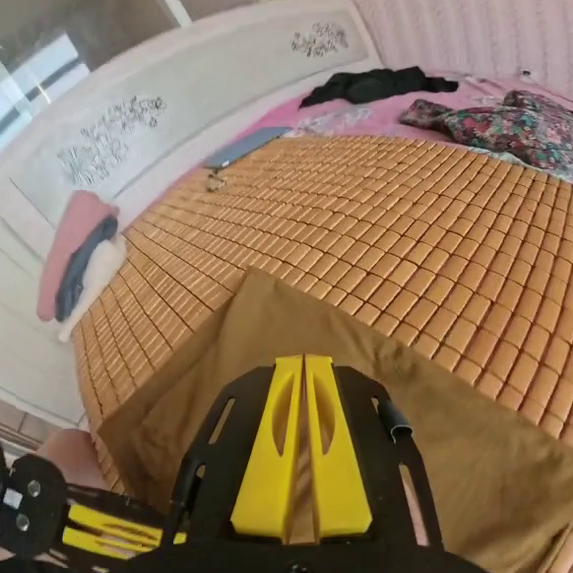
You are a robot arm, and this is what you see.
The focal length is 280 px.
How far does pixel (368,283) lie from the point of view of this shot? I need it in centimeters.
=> Close to 31.2 centimeters.
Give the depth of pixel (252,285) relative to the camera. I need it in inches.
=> I'd estimate 15.0 inches.
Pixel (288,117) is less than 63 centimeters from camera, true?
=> no
